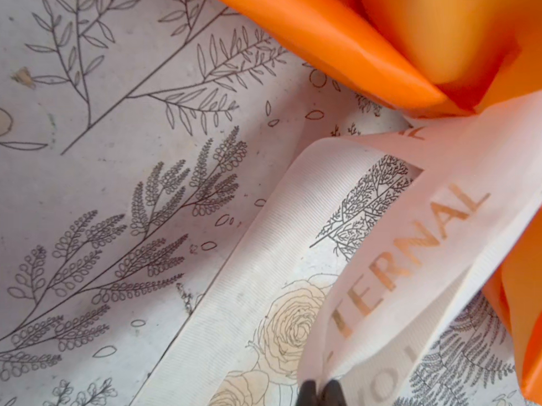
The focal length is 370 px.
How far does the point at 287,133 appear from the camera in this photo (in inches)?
5.81

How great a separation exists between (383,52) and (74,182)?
104mm

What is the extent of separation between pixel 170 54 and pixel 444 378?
193 mm

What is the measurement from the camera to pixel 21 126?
125mm

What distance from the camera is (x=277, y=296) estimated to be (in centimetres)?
15.6

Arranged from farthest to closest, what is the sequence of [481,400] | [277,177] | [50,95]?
[481,400] → [277,177] → [50,95]

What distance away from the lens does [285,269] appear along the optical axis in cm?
15.5

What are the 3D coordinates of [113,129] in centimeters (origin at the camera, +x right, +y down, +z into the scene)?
(-5.1, -2.3, 13.2)

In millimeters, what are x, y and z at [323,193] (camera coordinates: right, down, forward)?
(23, -4, 155)

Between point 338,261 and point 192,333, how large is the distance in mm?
64

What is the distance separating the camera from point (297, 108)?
0.147 metres

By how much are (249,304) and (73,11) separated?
112 mm

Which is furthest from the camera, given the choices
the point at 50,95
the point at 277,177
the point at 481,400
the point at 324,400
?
the point at 481,400

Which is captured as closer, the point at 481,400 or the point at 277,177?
the point at 277,177

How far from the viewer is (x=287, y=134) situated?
5.81 inches

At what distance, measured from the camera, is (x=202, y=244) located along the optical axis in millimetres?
145

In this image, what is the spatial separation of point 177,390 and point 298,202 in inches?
3.17

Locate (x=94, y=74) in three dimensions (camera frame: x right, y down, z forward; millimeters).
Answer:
(-56, -39, 128)

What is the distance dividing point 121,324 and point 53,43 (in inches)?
3.53

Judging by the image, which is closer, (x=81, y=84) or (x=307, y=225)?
(x=81, y=84)

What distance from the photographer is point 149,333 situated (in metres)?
0.144

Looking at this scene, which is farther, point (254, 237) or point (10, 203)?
point (254, 237)

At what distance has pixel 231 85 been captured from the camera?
139 millimetres
